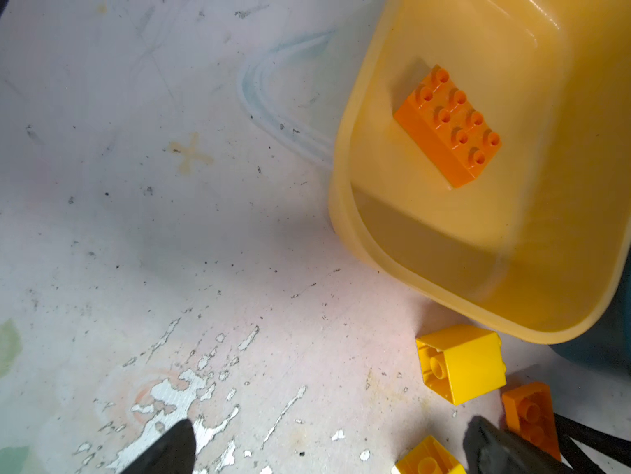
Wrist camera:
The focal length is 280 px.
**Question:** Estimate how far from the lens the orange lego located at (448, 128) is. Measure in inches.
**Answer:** 6.8 in

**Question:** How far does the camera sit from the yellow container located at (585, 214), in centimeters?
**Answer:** 16.8 cm

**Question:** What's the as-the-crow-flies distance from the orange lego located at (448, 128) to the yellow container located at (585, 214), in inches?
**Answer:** 3.8 in

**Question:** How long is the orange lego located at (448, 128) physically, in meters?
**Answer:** 0.062 m

